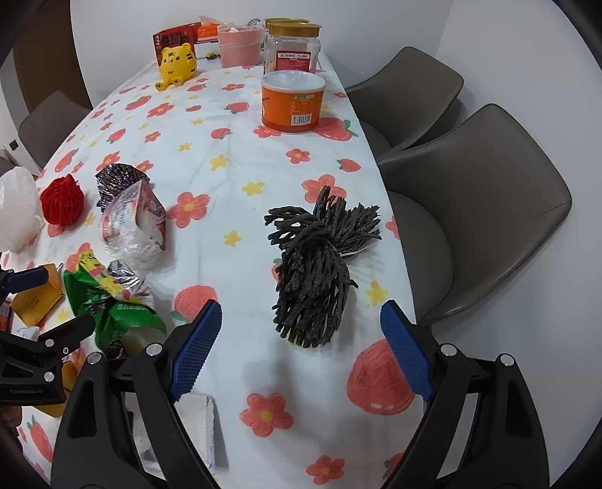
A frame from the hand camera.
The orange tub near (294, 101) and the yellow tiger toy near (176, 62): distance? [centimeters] 45.2 cm
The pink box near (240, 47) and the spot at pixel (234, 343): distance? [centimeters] 74.3 cm
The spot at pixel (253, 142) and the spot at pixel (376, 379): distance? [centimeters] 36.3 cm
